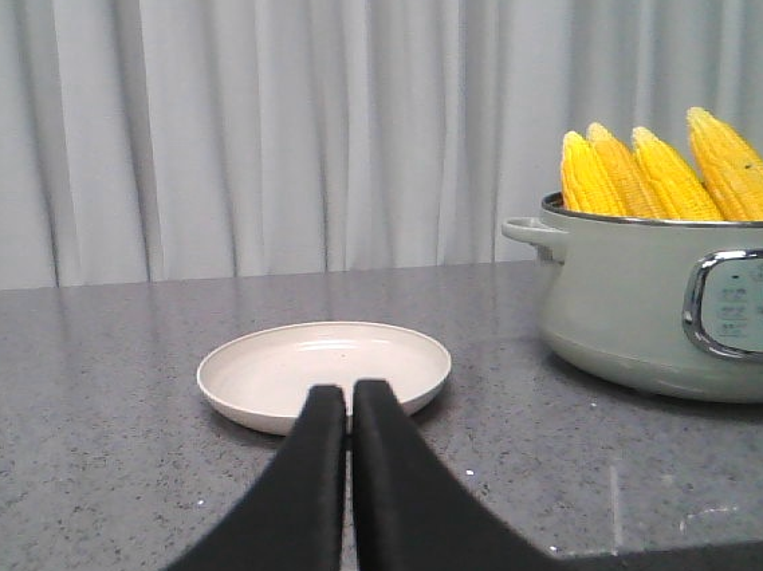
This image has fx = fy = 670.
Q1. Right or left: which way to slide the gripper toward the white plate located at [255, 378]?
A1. Left

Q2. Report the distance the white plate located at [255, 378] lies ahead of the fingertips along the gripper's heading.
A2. 0.35 meters

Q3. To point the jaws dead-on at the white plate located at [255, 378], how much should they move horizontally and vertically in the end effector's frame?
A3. 0.07 meters left and 0.21 meters down

